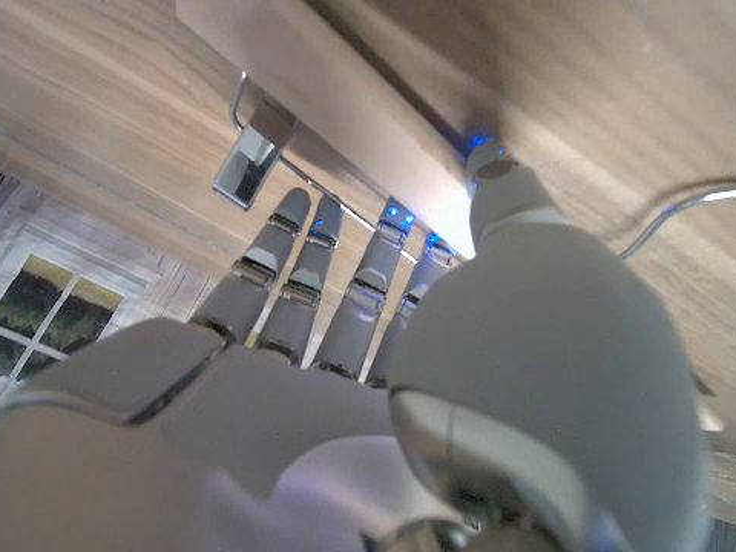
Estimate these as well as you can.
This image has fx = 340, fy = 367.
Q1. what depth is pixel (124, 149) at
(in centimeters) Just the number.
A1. 29.2

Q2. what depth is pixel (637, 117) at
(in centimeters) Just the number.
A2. 10.9

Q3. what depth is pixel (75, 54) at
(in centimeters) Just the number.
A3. 20.1

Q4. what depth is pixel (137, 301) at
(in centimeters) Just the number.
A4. 62.3

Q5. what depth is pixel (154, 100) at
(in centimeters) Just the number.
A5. 21.0

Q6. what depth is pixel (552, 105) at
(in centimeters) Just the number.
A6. 11.5

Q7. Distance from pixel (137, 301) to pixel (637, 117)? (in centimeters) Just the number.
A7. 73.2

